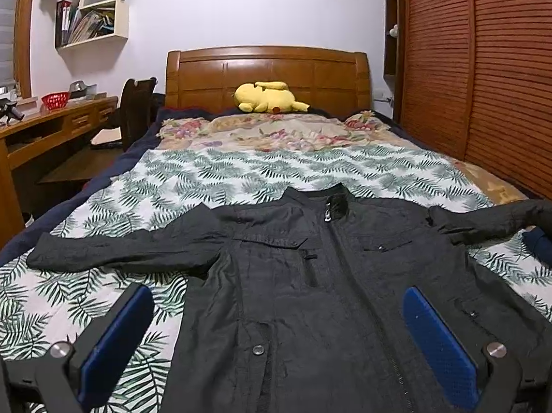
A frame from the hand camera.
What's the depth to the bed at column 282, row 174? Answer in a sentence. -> From the viewpoint of this photo, the bed at column 282, row 174 is 38.2 in away.
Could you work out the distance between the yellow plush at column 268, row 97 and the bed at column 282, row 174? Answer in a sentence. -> The estimated distance from the bed at column 282, row 174 to the yellow plush at column 268, row 97 is 38.7 in.
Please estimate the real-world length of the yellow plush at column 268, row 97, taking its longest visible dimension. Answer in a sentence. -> The estimated length of the yellow plush at column 268, row 97 is 15.4 in.
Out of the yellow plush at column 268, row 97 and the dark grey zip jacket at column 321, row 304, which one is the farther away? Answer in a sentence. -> Between the dark grey zip jacket at column 321, row 304 and the yellow plush at column 268, row 97, the one that lies farther from the camera is the yellow plush.
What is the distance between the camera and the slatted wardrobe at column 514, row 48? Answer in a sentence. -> The photo places the slatted wardrobe at column 514, row 48 at a depth of 28.7 in.
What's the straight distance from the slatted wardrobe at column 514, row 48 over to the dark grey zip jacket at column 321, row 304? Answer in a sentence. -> The vector from the slatted wardrobe at column 514, row 48 to the dark grey zip jacket at column 321, row 304 has a length of 44.4 in.
